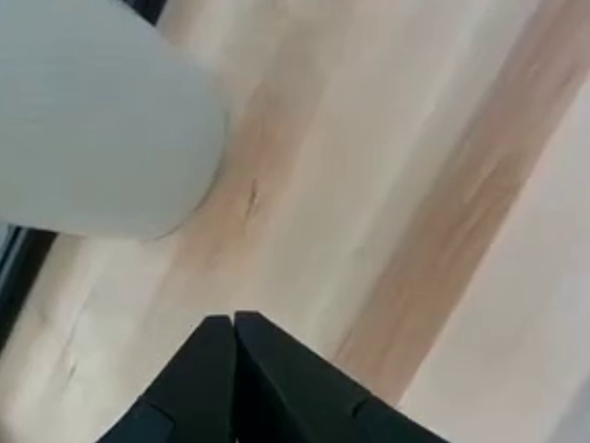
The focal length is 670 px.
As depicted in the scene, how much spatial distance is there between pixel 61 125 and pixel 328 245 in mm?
113

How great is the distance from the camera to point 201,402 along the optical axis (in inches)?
2.82

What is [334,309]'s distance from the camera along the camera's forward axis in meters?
0.262

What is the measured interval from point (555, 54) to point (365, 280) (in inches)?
3.88

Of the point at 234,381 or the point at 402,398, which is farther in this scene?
the point at 402,398

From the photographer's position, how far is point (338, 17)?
29.5 cm

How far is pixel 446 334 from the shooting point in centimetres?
23.6

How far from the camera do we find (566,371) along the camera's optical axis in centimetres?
21.5

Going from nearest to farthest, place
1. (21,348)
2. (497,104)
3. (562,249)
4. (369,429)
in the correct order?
(369,429) → (562,249) → (497,104) → (21,348)

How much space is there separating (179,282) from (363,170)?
10.2 centimetres

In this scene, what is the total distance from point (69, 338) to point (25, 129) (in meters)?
0.160

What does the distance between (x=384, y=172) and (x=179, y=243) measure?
0.106m

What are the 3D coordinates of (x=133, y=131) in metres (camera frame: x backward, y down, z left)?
(-0.261, -0.036, 0.064)

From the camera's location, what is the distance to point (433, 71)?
26.4 cm

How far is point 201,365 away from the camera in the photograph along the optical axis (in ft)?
0.269

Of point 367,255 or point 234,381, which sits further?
point 367,255

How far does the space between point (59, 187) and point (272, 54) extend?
0.119m

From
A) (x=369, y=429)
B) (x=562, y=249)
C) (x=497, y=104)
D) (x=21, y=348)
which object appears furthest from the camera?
(x=21, y=348)

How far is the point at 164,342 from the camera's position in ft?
1.007

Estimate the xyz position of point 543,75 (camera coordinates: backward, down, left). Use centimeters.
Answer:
(-24.1, -4.8, -8.0)

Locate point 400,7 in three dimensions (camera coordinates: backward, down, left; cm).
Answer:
(-27.9, -8.5, -4.0)

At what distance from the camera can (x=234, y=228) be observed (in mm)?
300

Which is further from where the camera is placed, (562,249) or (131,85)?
(131,85)
